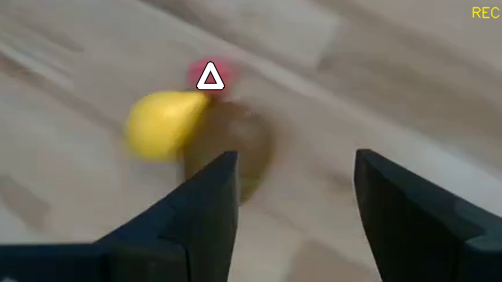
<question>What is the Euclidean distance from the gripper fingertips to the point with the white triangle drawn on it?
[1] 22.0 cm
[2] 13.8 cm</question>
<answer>[2] 13.8 cm</answer>
